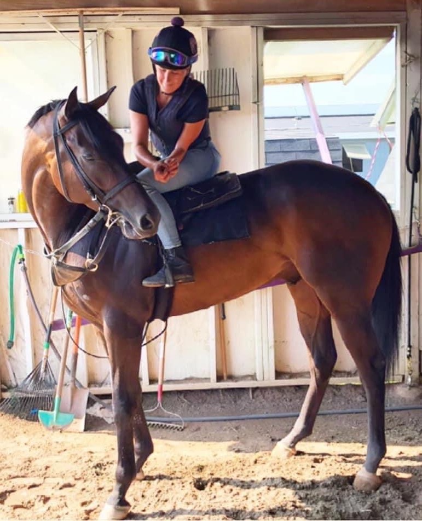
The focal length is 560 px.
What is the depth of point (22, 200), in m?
4.01
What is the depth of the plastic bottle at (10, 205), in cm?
404.3
